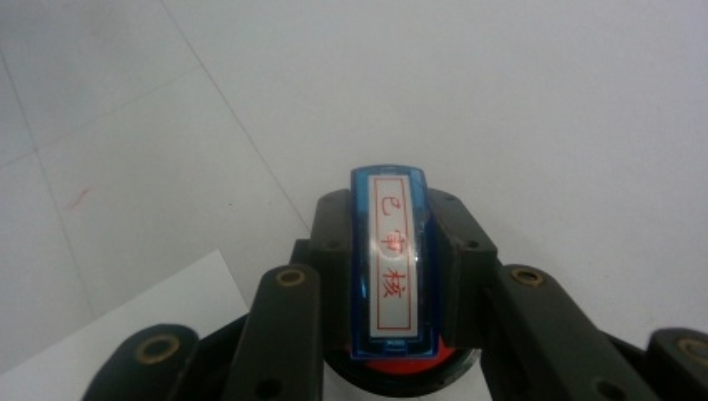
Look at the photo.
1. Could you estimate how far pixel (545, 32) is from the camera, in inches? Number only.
7.6
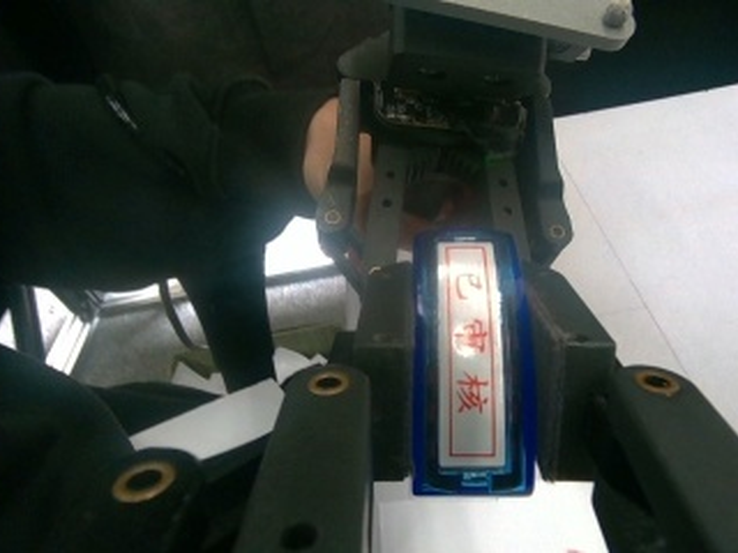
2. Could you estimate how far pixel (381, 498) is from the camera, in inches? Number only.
10.5
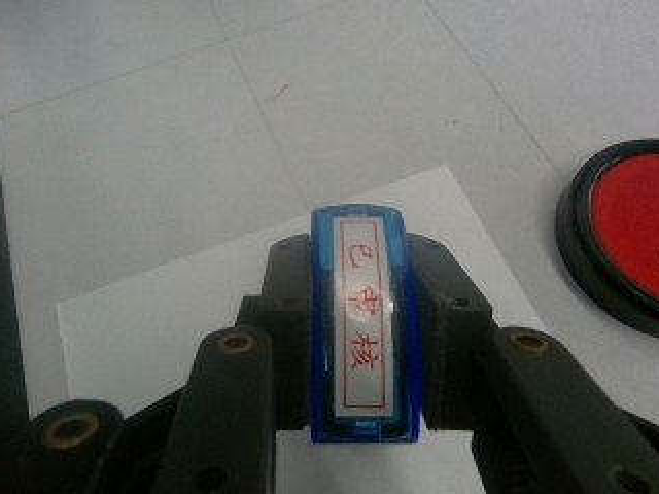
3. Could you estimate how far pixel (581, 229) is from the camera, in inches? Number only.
5.7
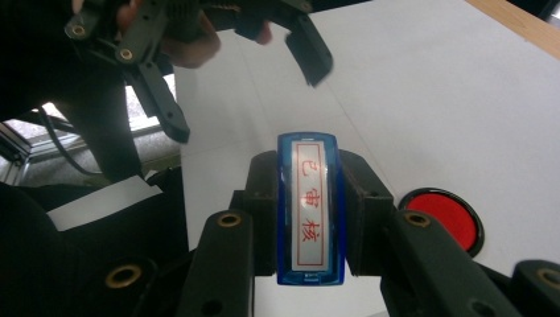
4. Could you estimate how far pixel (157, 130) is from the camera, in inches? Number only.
52.9
